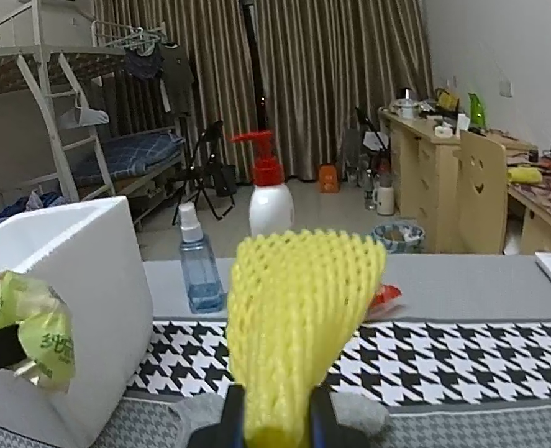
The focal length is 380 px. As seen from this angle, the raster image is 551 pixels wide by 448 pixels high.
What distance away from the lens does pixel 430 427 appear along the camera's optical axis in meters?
0.246

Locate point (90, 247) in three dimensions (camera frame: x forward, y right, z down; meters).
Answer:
(0.286, -0.151, 0.014)

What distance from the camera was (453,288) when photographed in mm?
430

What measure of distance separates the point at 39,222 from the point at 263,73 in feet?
11.738

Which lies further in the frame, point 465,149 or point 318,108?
point 318,108

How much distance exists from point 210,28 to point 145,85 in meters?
0.899

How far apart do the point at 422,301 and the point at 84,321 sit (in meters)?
0.355

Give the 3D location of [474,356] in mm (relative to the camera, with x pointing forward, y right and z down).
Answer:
(314, 194, 119)

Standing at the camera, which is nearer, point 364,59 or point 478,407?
point 478,407

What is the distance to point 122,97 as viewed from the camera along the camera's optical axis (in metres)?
3.786

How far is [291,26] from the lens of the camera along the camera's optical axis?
11.088 ft

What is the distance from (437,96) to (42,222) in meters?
3.035

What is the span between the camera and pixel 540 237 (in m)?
0.755

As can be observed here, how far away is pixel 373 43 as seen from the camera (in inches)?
132.44

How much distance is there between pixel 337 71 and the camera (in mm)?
3517

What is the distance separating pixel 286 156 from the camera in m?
3.860

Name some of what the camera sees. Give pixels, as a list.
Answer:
- yellow foam mesh fruit sleeve [294, 304]

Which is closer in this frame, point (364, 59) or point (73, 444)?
point (73, 444)
